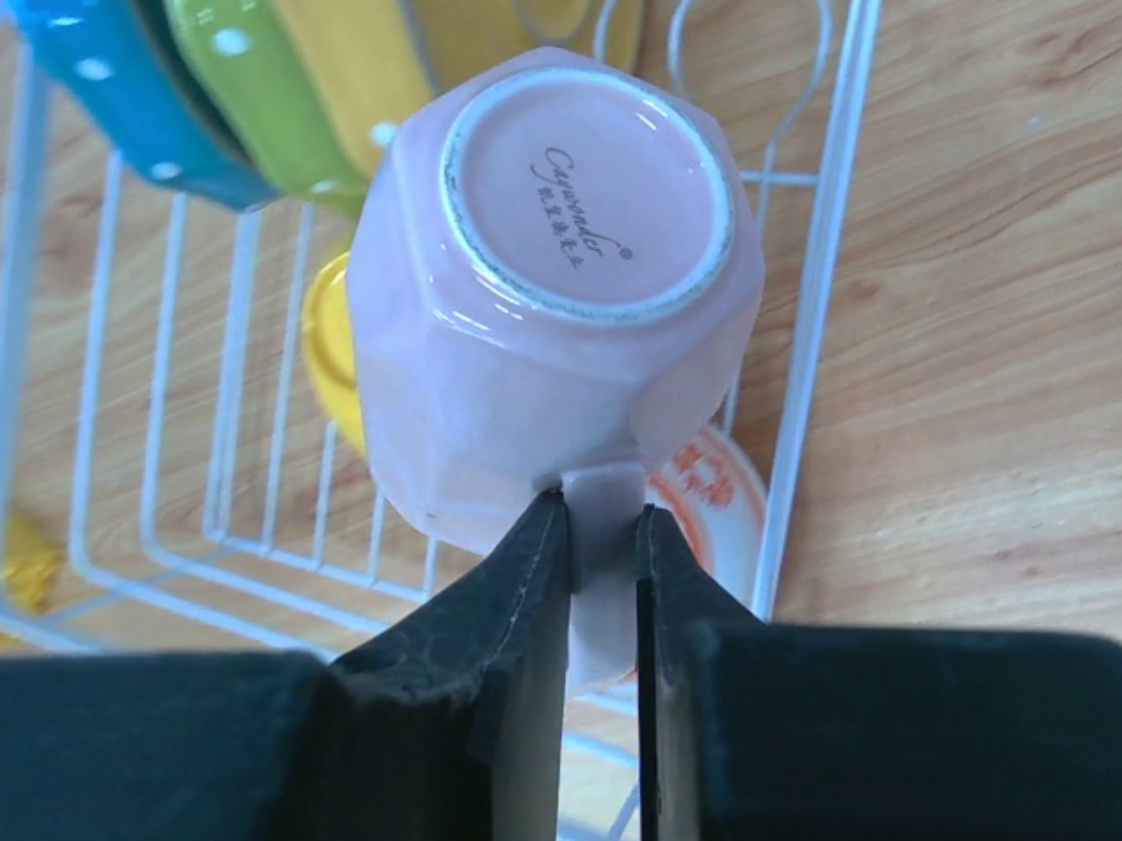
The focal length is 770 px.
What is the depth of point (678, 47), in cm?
31.5
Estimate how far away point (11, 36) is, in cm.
45.5
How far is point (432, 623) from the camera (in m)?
0.08
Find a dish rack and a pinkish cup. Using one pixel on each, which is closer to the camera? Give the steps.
Dish rack: at (269, 569), depth ≈ 39.1 cm
Pinkish cup: at (557, 274), depth ≈ 10.9 cm
Compare the depths: 10.9 < 39.1
Answer: pinkish cup
